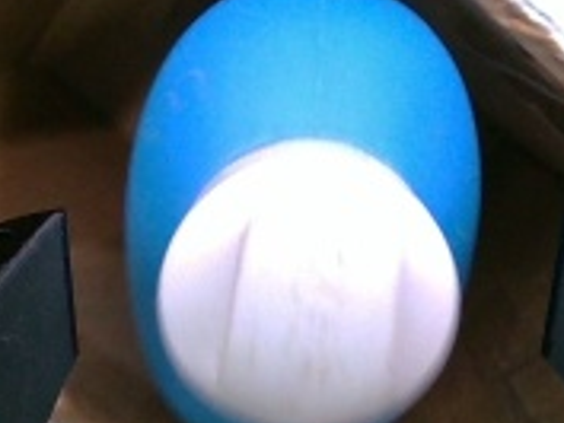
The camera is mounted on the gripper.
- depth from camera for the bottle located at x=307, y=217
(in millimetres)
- ~92 mm
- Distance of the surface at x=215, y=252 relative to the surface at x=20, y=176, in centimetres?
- ~9.7 cm
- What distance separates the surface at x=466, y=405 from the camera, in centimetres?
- ~16.5 cm
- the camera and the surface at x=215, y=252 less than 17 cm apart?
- yes
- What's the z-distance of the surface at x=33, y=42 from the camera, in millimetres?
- ~236 mm
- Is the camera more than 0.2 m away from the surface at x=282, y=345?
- no
